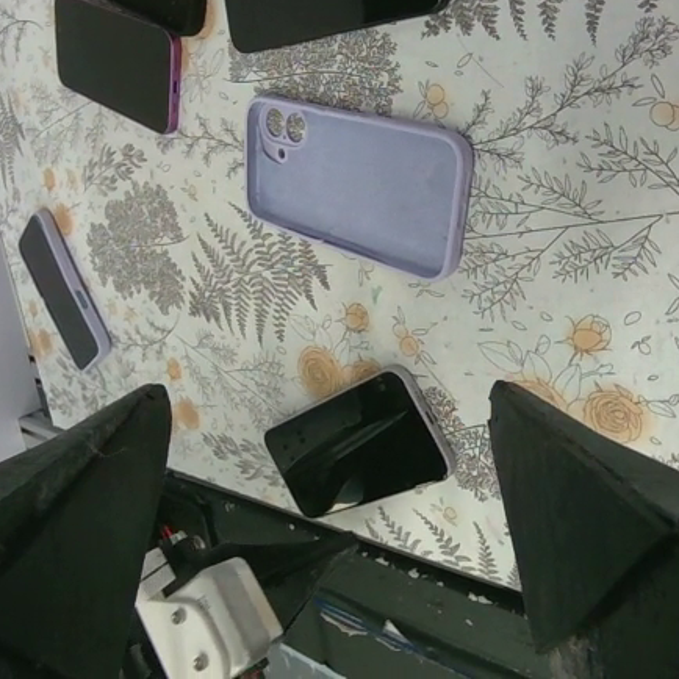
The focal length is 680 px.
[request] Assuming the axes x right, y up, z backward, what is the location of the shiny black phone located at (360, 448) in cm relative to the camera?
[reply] (1.8, -8.5, -41.9)
